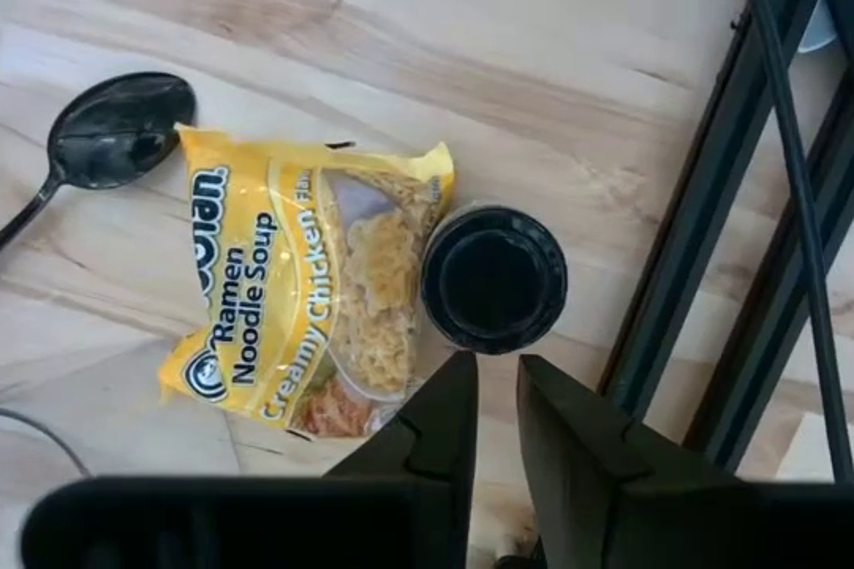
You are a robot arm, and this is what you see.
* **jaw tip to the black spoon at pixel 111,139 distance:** 225mm
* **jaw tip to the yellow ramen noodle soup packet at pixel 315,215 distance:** 131mm
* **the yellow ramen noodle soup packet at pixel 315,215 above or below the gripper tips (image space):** above
